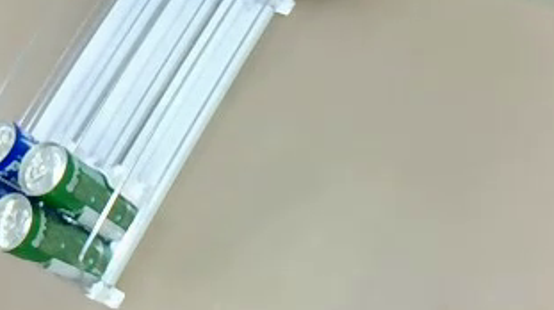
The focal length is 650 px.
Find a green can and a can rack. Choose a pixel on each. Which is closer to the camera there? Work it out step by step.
Green can: pixel (24, 228), depth ≈ 52.6 cm
Can rack: pixel (134, 89), depth ≈ 71.7 cm
Comparison: 52.6 < 71.7
Closer to the camera: green can
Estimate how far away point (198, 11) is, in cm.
73.0
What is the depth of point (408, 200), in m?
0.573
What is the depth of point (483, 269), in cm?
52.8
